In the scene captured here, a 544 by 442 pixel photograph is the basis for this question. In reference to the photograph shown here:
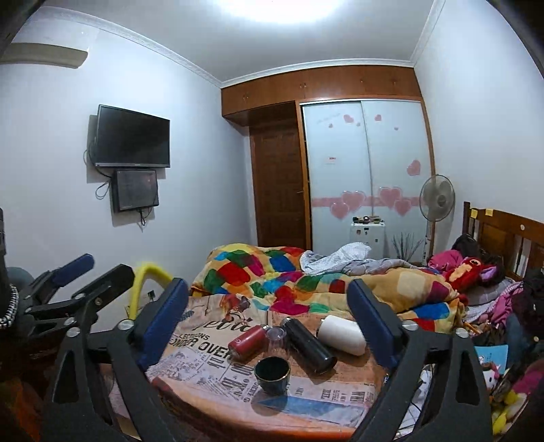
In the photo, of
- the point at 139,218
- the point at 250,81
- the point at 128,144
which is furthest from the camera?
the point at 250,81

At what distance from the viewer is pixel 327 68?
1.90 meters

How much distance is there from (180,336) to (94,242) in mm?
933

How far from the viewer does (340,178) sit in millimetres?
2180

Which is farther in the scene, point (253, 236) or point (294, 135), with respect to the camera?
point (253, 236)

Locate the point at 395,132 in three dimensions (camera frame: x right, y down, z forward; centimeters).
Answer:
(142.2, -102.0, 182.4)

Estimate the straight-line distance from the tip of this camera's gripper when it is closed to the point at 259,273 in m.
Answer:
1.06

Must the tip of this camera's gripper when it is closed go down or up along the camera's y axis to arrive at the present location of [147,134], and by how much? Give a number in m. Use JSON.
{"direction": "up", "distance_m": 0.740}

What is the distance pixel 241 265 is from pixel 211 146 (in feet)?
5.70

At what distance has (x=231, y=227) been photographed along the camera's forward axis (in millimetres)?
2764

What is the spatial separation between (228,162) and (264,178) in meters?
0.67

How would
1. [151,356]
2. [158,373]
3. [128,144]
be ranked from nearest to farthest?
[151,356]
[158,373]
[128,144]

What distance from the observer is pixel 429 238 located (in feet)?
5.21

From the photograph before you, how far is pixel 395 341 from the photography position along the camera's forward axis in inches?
2.98

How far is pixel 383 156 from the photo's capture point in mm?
1939

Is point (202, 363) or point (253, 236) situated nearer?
point (202, 363)

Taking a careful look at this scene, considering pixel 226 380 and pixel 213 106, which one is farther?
pixel 213 106

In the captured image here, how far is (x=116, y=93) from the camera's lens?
1040mm

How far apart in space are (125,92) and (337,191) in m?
2.28

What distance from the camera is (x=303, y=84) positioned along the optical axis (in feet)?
6.73

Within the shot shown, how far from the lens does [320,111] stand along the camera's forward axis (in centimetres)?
210.7

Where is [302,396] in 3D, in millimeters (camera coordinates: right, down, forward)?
(80, 373, 341)

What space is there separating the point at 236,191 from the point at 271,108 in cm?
123.3

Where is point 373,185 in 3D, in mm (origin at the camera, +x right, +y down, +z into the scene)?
(1171, -426, 2047)

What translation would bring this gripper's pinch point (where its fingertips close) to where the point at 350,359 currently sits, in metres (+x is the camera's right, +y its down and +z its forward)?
(0.212, 0.304, 0.291)

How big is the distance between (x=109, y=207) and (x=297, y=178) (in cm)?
241.4

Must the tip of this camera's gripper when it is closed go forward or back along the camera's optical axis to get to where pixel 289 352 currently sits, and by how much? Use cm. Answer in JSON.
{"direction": "forward", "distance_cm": 34.5}
